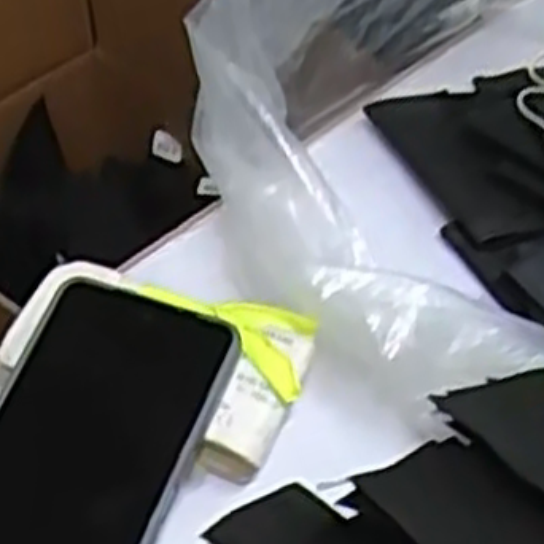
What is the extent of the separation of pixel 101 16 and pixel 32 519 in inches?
35.50

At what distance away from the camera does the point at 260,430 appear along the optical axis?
432mm

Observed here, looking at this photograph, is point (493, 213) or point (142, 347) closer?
point (142, 347)

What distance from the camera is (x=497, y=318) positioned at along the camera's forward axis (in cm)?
44.1

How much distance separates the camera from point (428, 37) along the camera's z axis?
2.001 ft

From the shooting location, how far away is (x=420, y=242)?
1.683ft

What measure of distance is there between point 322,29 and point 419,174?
0.08 metres

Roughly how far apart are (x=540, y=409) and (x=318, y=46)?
25.4cm

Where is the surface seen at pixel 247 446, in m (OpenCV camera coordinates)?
(-0.010, 0.067, 0.428)

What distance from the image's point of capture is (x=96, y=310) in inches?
17.48

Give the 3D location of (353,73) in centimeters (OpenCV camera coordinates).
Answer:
(4.2, -10.1, 59.5)

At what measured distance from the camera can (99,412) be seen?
0.42 m

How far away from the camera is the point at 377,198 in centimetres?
53.0

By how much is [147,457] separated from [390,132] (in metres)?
0.23

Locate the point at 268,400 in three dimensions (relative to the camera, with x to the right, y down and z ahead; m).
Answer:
(-0.002, 0.050, 0.437)

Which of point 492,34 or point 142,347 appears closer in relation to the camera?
point 142,347

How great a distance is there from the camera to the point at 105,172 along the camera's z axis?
48.22 inches

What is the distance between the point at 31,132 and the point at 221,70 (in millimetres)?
802

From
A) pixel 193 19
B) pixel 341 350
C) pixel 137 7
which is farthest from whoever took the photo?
pixel 137 7

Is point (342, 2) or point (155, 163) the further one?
point (155, 163)

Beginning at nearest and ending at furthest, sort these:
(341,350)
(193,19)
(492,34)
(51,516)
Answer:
(51,516) → (341,350) → (193,19) → (492,34)

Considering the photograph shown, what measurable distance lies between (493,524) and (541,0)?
1.167ft

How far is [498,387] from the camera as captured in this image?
0.39 meters
